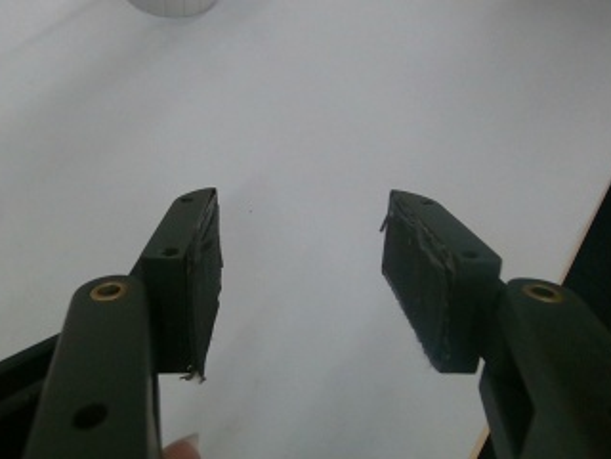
**Question:** Need depth of the surface at (170, 96) from the camera.
**Answer:** About 20.9 centimeters.

**Question:** Tell me the distance between the camera and the surface at (79, 31).
**Answer:** Roughly 21.2 centimeters.

**Question:** Let me know the depth of the surface at (222, 232).
**Answer:** Estimated at 18.7 centimeters.

**Question:** Out of the surface at (21, 176) and the surface at (464, 106), which is closer in?
**Answer:** The surface at (21, 176) is in front.

